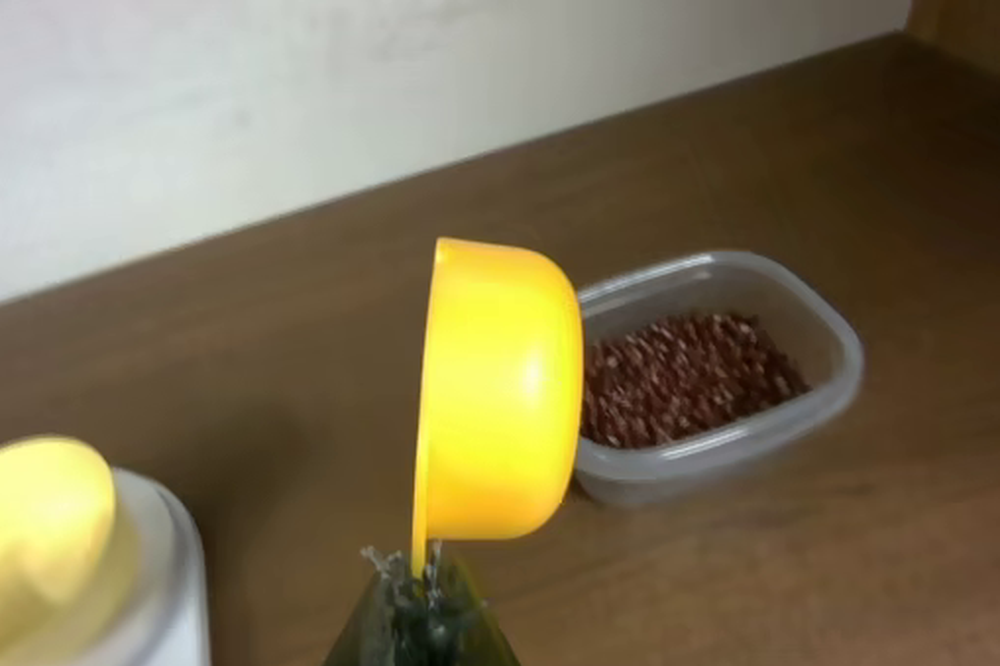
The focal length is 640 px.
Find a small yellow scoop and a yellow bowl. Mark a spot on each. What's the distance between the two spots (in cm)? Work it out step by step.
Small yellow scoop: at (503, 352), depth ≈ 9.4 cm
Yellow bowl: at (0, 576), depth ≈ 33.6 cm
Offset in the image plane ≈ 26.7 cm
Depth offset = 33.6 - 9.4 = 24.2 cm
Distance = sqrt(offset in the image plane^2 + depth offset^2) = sqrt(26.7^2 + 24.2^2) = 36.0 cm
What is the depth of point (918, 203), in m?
0.477
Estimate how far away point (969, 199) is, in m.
0.470
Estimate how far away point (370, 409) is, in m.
0.429
